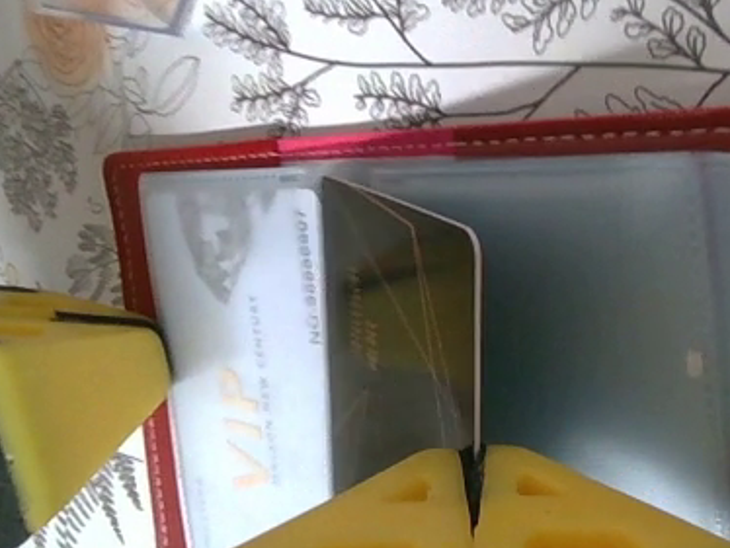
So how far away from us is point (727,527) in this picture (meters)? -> 0.097 m.
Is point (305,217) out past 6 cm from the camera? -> Yes.
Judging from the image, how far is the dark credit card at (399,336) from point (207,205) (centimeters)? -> 6.0 cm.
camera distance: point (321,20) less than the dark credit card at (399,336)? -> No.
